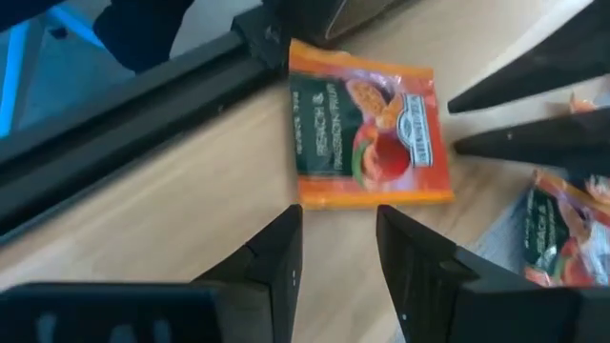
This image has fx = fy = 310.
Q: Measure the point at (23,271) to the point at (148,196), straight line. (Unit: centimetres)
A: 3.8
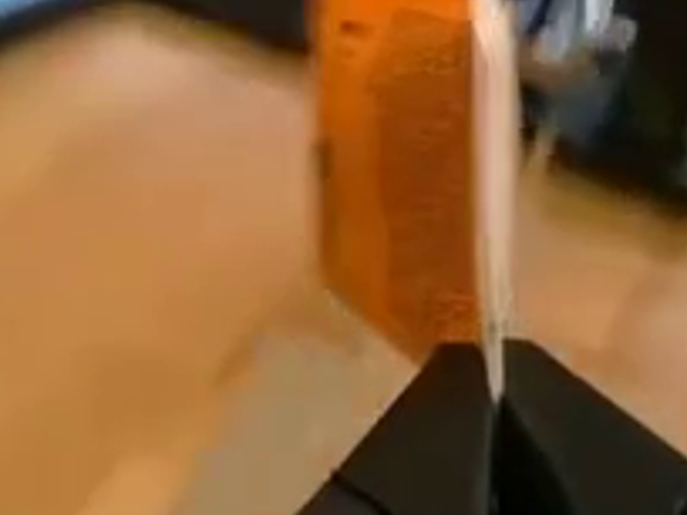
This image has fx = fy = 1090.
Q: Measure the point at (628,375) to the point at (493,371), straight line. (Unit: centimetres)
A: 42.8
